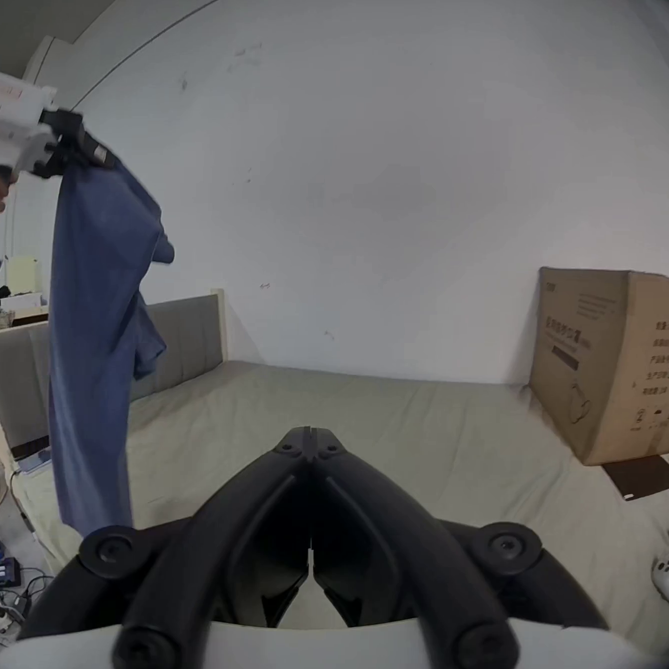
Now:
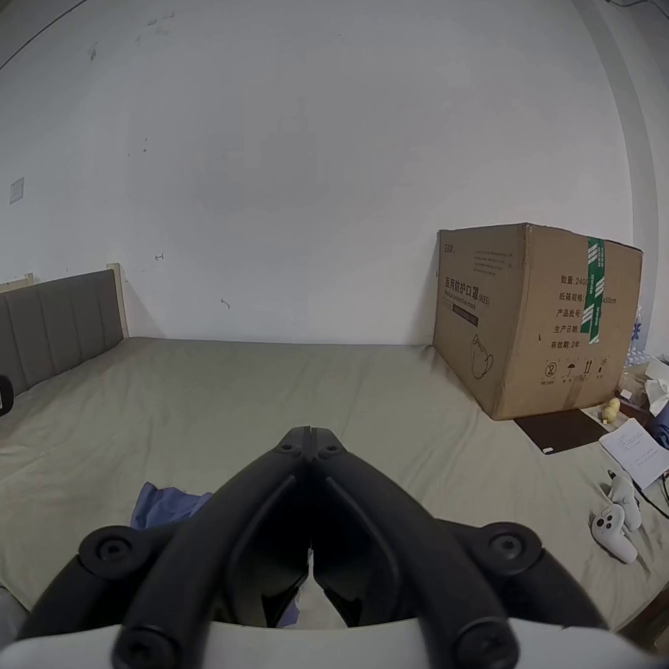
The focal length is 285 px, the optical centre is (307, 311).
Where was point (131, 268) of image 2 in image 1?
[235, 294]
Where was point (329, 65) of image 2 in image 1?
[424, 97]
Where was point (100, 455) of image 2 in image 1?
[210, 479]
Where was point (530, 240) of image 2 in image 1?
[632, 287]
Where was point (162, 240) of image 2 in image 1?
[268, 270]
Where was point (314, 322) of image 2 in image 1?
[416, 357]
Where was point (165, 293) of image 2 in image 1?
[269, 320]
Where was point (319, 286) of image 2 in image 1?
[423, 322]
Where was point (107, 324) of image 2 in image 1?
[209, 346]
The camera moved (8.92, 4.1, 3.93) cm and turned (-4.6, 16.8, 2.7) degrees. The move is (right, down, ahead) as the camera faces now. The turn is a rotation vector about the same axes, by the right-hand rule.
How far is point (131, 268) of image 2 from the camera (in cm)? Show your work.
In image 1: (235, 294)
Lens distortion: too large to triangulate
Estimated depth ≈ 125.0 cm
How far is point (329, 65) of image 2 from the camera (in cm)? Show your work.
In image 1: (424, 97)
Lens distortion: too large to triangulate
Estimated depth ≈ 95.5 cm
